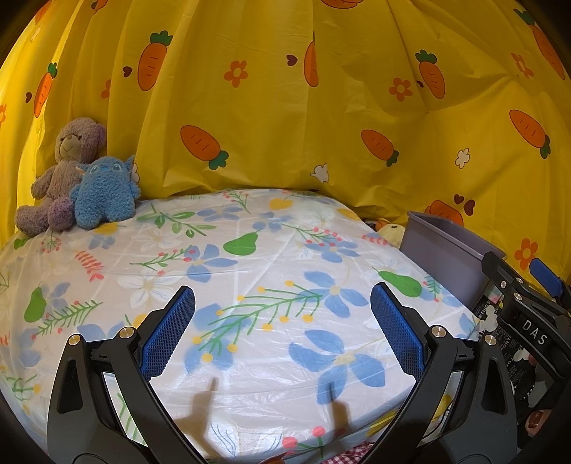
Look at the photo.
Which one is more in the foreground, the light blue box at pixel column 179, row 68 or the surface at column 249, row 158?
not in frame
Range to the surface at column 392, row 268? Report lengths in mm. Roughly is fine.
358
Quick one: depth of the floral plastic cloth at pixel column 271, row 257? Report lengths in mm. Roughly is fine.
366
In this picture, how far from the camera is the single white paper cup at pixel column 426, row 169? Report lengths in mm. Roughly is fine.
not in the image
Need to know if the surface at column 405, row 354 is further from the camera than the surface at column 141, row 217.
no
